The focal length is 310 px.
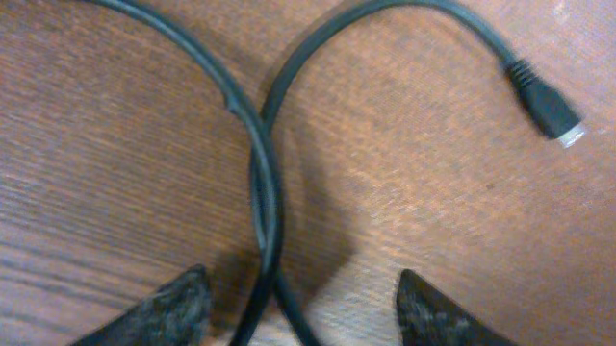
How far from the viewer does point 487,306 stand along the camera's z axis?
0.13 meters

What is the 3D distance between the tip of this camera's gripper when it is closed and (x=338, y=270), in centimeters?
2.4

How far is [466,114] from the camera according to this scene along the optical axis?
0.14m

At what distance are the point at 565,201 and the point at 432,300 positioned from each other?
0.13m

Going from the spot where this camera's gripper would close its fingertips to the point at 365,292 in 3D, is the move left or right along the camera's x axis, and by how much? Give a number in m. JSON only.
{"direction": "right", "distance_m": 0.022}

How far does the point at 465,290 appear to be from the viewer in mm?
130

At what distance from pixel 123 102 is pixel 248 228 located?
0.06 m

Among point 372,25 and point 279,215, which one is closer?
point 279,215

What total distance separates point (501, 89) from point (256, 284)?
0.14 m

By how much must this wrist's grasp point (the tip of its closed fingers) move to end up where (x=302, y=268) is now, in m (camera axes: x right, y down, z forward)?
(-0.001, 0.001, 0.017)

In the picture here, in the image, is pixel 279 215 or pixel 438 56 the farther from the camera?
pixel 438 56

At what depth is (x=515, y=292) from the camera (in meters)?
0.14

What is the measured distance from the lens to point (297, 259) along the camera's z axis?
0.11 meters

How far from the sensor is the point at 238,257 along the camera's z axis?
4.22 inches

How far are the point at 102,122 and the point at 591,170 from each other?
224 mm

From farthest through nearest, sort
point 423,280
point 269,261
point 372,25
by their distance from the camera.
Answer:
point 372,25, point 269,261, point 423,280

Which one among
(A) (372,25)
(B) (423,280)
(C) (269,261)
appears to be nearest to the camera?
(B) (423,280)

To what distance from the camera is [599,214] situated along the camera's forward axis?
0.16m

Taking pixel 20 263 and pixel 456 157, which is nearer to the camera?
pixel 20 263

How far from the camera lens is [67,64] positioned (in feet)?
0.33

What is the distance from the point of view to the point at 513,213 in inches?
5.62

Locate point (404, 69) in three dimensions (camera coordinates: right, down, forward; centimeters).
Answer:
(4.2, -4.6, 13.8)

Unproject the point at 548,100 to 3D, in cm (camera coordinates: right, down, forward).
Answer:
(11.2, -3.4, 14.5)

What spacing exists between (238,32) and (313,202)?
7.1 centimetres

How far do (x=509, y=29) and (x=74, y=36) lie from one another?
0.19 metres

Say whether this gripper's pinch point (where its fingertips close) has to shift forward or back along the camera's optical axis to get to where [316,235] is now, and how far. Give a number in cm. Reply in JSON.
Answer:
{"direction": "forward", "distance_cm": 2.1}

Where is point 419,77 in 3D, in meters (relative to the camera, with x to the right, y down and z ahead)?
(0.049, -0.043, 0.139)
